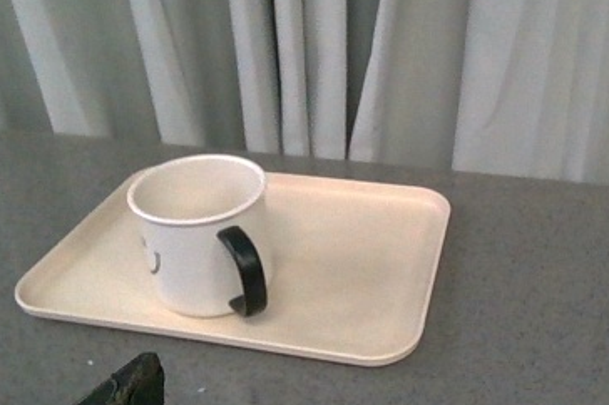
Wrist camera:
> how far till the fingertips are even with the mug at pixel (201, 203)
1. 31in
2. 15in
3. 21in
2
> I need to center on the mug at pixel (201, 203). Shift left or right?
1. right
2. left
2
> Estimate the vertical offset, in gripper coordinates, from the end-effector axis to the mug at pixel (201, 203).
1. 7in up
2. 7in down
2
